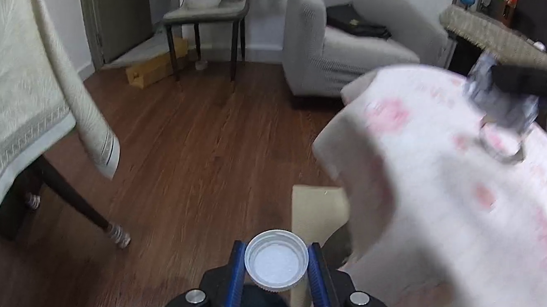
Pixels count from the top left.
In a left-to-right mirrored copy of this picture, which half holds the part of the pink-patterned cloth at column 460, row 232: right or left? left
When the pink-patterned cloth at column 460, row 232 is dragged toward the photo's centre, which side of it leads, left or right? left
